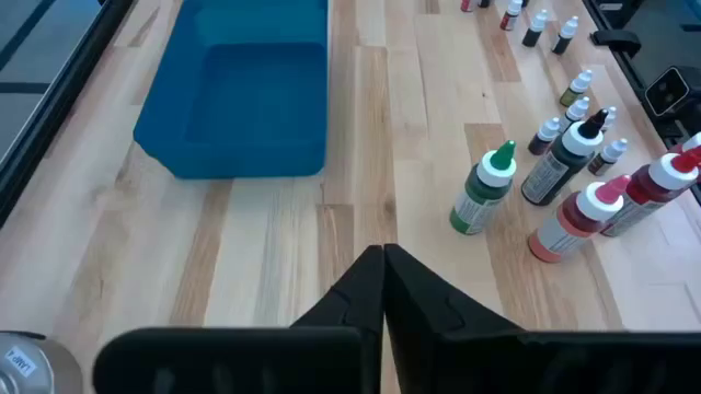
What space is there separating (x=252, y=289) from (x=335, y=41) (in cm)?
36.8

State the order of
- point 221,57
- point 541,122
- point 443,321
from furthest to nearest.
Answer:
point 221,57, point 541,122, point 443,321

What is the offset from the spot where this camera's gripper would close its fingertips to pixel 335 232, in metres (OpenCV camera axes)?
(-0.027, 0.013, 0.246)

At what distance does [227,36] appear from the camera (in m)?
0.499

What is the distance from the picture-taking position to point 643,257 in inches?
13.46

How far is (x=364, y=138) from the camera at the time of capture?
0.418 metres

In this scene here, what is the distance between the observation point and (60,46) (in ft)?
5.986

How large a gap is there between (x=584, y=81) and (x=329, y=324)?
47.4 centimetres

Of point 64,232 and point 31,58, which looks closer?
point 64,232

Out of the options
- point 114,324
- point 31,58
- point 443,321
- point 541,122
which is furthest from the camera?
point 31,58

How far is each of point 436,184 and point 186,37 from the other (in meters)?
0.363

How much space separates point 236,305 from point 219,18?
386 mm

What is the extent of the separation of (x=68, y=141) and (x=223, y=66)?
20.7cm

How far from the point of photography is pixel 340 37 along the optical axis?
1.687 ft

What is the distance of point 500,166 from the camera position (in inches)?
11.02

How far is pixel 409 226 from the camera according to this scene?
359 mm

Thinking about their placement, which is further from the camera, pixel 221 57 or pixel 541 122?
pixel 221 57

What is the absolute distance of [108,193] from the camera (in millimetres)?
378

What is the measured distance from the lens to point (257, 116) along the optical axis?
43.4cm

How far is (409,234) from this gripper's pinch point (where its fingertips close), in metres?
0.249

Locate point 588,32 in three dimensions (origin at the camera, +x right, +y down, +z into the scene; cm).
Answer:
(35.1, -25.0, 52.2)

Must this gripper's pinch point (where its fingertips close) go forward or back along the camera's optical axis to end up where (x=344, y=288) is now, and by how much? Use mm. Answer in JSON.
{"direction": "back", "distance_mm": 35}

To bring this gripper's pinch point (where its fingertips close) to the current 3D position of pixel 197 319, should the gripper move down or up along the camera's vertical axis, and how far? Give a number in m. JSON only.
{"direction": "down", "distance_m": 0.086}

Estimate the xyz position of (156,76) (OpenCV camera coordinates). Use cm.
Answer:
(-20.9, -13.2, 37.3)

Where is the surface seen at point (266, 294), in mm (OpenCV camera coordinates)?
(-79, 87, 323)

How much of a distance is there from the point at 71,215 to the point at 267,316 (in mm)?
239

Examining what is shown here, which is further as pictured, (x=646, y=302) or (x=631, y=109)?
(x=631, y=109)
